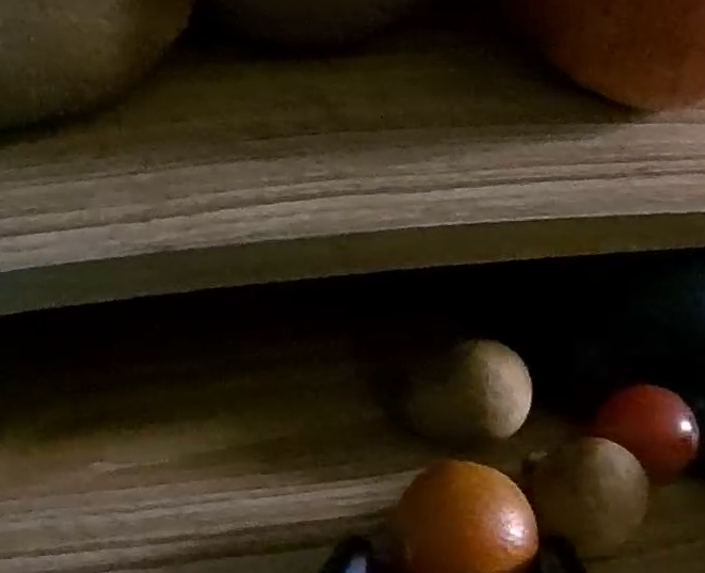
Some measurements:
The z-distance from the camera to the surface at x=419, y=88 is 17 centimetres.
In this image, the depth of the surface at x=245, y=173 is roughly 15 centimetres.
The distance separating the surface at x=691, y=197 and the surface at x=245, y=173 is roughly 9 centimetres.
Between the surface at x=346, y=419 and the surface at x=253, y=19, the greater distance from the camera belongs to the surface at x=346, y=419.
Straight-line distance, the surface at x=419, y=88 to the surface at x=529, y=459: 9 centimetres.
